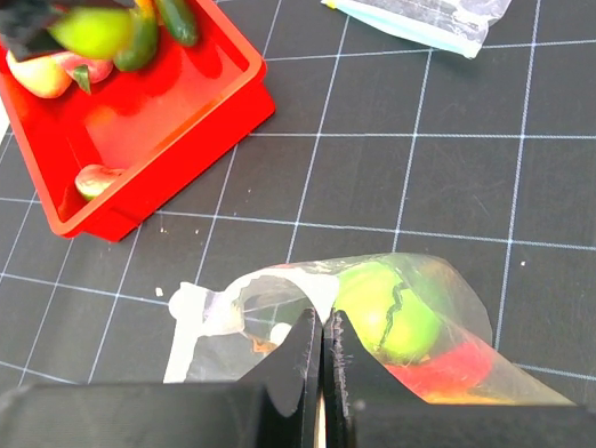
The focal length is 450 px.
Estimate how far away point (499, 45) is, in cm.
46.4
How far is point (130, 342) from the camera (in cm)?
49.8
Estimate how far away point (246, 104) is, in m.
0.485
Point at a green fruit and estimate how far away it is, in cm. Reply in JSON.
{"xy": [90, 32], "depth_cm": 42.2}
